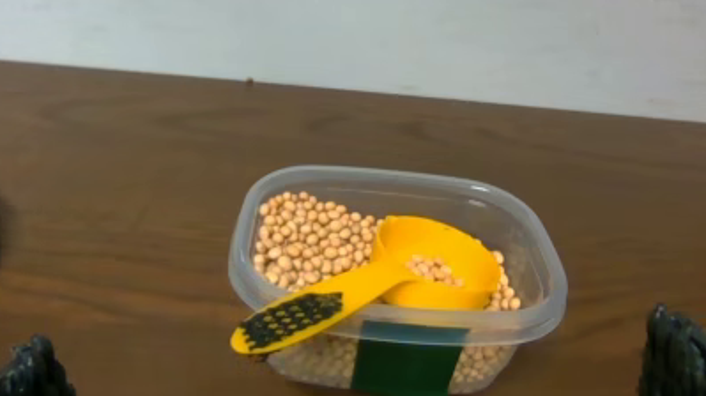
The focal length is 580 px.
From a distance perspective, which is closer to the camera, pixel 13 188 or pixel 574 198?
pixel 13 188

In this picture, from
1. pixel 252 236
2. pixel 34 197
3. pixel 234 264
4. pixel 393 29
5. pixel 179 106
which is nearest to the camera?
pixel 234 264

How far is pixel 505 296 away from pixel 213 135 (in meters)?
0.30

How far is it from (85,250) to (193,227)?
69 millimetres

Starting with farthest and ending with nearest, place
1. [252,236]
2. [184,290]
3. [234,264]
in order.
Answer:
[184,290] → [252,236] → [234,264]

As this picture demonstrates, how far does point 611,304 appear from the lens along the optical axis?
1.231 ft

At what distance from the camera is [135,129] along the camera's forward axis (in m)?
0.49

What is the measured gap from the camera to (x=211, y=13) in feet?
1.85

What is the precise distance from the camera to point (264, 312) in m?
0.22

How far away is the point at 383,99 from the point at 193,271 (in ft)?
1.05

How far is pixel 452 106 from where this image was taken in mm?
607

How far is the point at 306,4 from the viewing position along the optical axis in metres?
0.56

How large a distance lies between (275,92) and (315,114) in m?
0.06

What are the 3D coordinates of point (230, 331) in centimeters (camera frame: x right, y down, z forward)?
(-6.8, 7.4, 31.7)

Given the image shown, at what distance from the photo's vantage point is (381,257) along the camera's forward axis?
0.898 ft

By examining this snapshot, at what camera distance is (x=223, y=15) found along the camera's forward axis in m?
0.56

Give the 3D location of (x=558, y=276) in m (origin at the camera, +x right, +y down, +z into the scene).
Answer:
(0.097, 0.037, 0.275)

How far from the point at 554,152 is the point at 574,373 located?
0.894 feet

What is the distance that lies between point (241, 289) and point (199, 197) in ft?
0.59

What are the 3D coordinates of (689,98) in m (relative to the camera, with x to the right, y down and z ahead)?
(0.367, -0.110, 0.631)

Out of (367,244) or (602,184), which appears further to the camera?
(602,184)

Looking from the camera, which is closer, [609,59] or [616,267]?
[616,267]

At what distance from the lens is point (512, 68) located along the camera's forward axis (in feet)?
1.99
